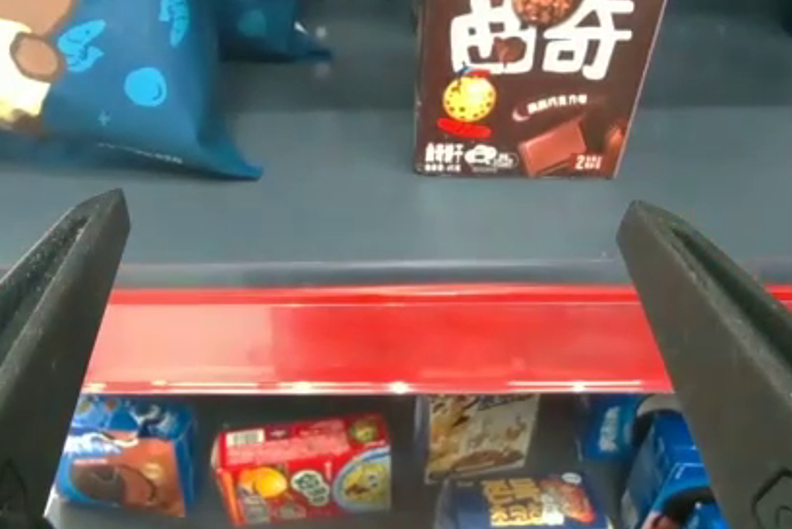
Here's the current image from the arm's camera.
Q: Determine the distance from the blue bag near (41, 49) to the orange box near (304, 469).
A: approximately 43.7 centimetres
